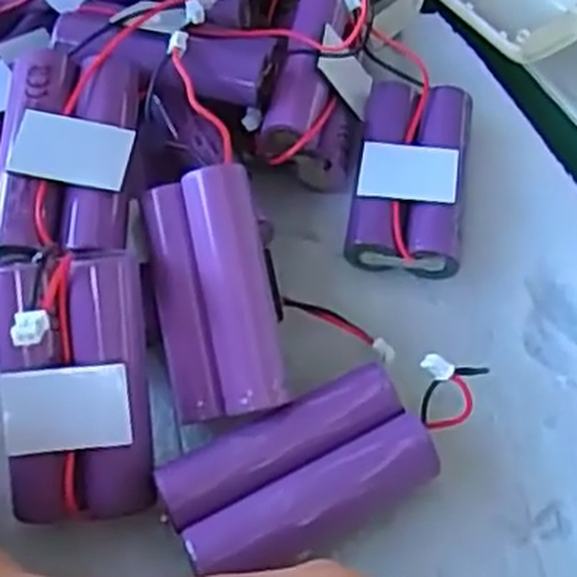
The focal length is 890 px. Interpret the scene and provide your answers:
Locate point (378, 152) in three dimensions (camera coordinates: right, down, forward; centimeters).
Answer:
(2.9, -4.4, 28.2)

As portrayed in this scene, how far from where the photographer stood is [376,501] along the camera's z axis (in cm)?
23.7

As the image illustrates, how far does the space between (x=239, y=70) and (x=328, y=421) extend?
0.109m

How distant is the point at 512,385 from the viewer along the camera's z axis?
25.5 cm

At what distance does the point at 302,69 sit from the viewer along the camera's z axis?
0.923 ft

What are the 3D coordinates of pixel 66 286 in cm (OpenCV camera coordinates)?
(-5.4, -0.1, 22.6)

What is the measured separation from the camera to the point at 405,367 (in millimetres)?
263

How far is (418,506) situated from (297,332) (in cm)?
6.3

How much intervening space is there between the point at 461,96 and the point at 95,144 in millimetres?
121

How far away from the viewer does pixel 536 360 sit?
0.260 meters

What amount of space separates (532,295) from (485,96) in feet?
0.250

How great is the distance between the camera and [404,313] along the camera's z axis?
0.894 ft

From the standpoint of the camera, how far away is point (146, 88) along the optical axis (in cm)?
27.9

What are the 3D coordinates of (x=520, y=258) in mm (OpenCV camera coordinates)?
(74, -9, 279)

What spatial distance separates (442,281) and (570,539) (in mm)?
84

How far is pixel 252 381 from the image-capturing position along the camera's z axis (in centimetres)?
23.6

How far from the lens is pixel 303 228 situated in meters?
0.292

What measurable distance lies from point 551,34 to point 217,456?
0.642 ft
